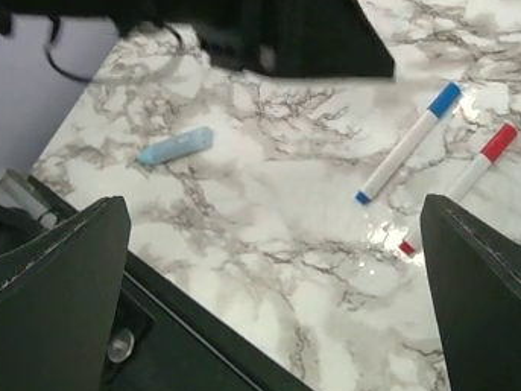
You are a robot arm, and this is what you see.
Q: do i go right to grab the red-ended pen?
A: yep
Q: Left or right: which way must the jaws travel to line up with the blue cap at (x=447, y=99)?
A: right
Q: How far is it, along the gripper's heading, from the fingertips to the blue cap at (x=447, y=99)?
A: around 25.1cm
Q: how far ahead along the gripper direction is the red-ended pen
A: around 20.2cm
